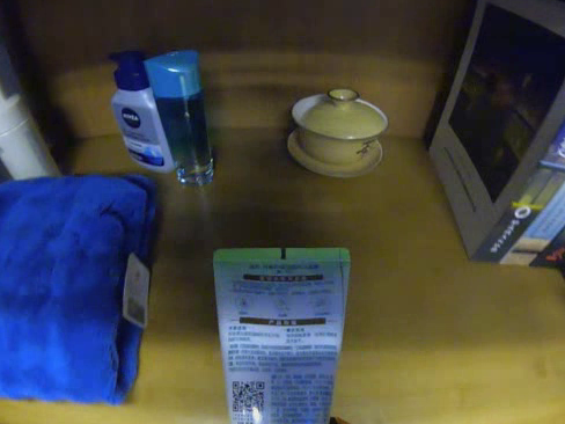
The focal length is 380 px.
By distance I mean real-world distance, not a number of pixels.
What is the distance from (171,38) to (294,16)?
114 millimetres

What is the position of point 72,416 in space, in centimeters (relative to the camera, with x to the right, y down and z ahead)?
(-14.1, 14.6, 18.6)

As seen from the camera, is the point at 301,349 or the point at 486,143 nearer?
the point at 301,349

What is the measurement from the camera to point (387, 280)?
26.8 cm

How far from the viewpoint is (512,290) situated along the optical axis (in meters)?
0.26

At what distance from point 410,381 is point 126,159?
0.35 meters

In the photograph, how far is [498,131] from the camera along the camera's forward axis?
9.72 inches

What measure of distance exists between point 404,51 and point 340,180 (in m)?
0.16

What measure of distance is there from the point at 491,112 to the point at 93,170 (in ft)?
1.23

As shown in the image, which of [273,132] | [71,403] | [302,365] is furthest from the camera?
[273,132]

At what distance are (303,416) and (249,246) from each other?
0.649 feet

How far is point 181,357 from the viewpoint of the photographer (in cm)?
22.2

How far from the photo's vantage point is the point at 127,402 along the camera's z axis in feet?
0.65

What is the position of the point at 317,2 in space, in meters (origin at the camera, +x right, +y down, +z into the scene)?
(0.031, -0.219, 0.291)

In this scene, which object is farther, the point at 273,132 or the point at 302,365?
the point at 273,132

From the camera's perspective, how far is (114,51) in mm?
323

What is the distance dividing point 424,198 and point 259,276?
27.1 cm

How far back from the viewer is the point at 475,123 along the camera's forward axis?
284mm

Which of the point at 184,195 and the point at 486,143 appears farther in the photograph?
the point at 184,195

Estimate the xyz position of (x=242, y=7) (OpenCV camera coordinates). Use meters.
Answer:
(-0.034, -0.216, 0.296)

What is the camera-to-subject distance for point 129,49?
324mm

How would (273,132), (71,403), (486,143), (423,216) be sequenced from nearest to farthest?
(71,403)
(486,143)
(423,216)
(273,132)

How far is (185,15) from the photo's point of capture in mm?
301
